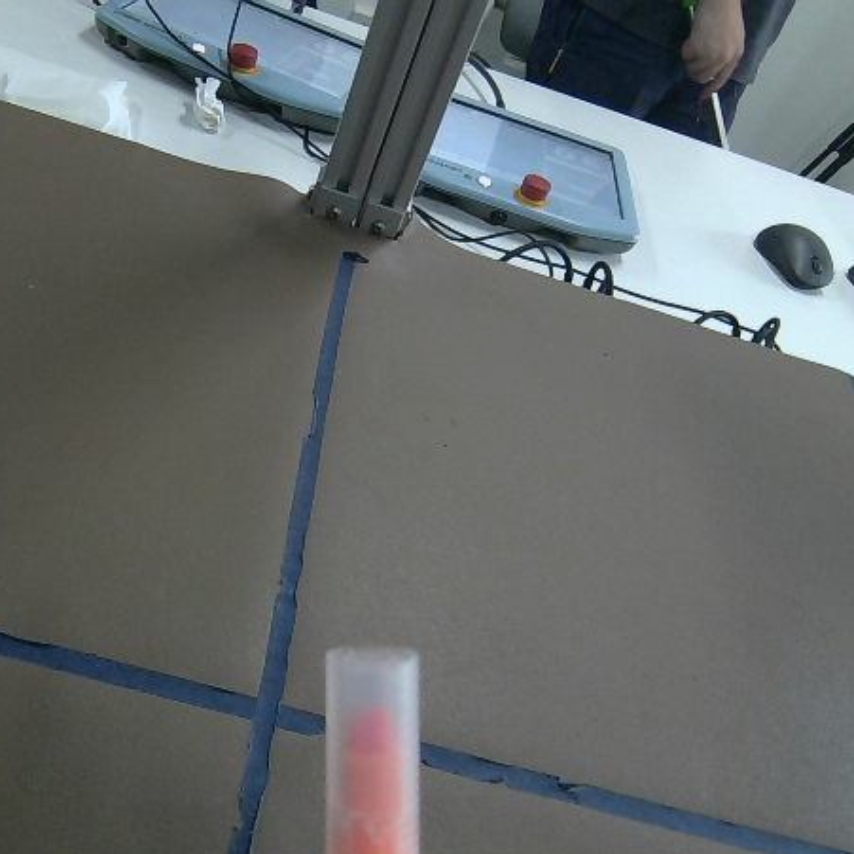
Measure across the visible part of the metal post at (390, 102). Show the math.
Actual size ≈ 5.9 cm
Edges: (351, 88), (440, 122)
Size in pixels = sqrt((440 - 351)^2 + (122 - 88)^2) = 95 px
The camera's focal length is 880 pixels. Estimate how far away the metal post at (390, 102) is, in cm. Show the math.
Distance = focal length * actual size / size in pixels = 880 * 5.9 / 95 = 54.7 cm
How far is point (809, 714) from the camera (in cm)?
42.9
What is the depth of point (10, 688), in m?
0.328
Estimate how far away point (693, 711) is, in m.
0.411
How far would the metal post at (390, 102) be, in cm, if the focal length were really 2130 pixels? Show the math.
Distance = focal length * actual size / size in pixels = 2130 * 5.9 / 95 = 132.3 cm
